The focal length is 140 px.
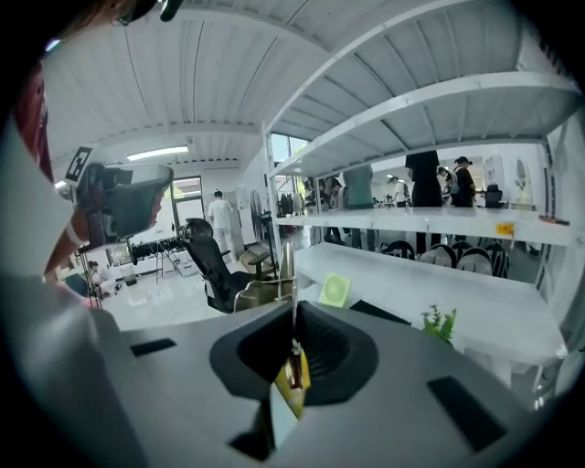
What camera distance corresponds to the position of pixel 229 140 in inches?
106.42

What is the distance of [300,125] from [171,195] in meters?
4.143

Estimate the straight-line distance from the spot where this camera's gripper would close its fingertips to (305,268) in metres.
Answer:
0.947

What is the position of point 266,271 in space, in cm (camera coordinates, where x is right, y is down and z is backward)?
(-54.8, 70.9, -242.3)

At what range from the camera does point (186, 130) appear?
1621 mm

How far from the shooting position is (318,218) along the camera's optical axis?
2.520 ft

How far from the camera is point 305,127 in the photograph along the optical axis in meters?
1.117

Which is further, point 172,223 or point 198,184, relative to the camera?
point 198,184

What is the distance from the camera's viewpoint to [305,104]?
31.25 inches

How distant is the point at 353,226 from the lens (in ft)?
1.924

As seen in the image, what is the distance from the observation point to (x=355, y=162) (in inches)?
41.88

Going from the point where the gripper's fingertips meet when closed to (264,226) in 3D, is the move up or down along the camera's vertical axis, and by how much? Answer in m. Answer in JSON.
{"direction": "up", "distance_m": 0.139}

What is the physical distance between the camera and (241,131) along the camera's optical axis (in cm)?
216.8

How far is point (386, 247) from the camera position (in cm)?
112.9

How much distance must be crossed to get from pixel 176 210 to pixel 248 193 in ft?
7.244

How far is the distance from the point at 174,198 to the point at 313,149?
4424mm

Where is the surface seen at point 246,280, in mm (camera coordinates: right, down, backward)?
(-524, 502, -1346)

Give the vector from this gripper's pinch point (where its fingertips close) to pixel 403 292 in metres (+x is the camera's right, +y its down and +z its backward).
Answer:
(0.549, 0.255, -0.453)

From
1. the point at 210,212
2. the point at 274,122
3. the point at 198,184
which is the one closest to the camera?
the point at 274,122

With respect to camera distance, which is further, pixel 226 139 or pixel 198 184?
pixel 198 184

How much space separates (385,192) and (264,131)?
4.767m

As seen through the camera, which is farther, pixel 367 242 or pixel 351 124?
pixel 367 242

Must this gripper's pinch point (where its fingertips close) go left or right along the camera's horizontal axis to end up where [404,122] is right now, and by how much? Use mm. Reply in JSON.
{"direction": "right", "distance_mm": 458}

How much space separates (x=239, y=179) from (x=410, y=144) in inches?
174.60

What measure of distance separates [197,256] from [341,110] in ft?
5.365

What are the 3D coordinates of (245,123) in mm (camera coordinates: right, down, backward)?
(-997, -2117, -2181)

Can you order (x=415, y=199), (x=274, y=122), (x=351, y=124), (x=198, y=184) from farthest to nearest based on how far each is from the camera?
(x=198, y=184) → (x=415, y=199) → (x=274, y=122) → (x=351, y=124)
